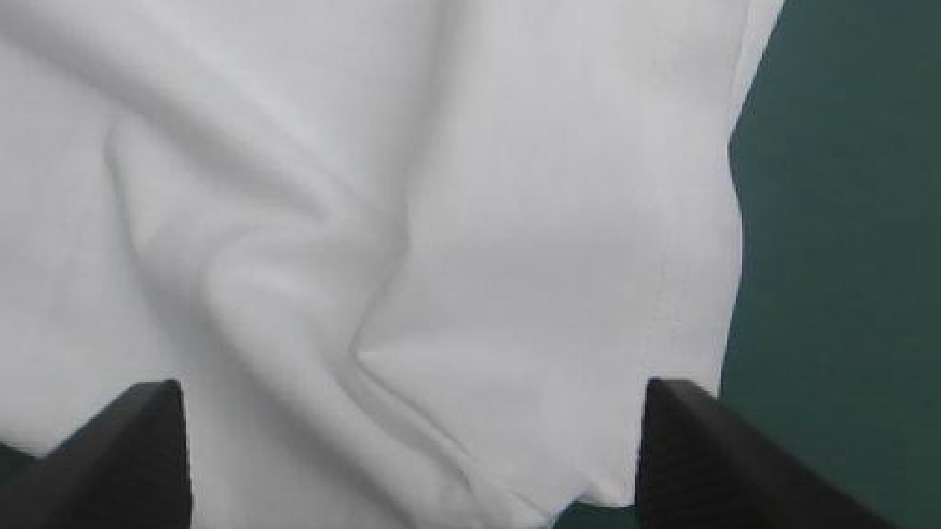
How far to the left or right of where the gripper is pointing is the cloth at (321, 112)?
I'd say 0.9 inches to the left.
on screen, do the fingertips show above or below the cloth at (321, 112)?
In the picture, the fingertips are below the cloth at (321, 112).
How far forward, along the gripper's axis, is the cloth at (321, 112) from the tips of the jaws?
5.8 inches from the fingertips.
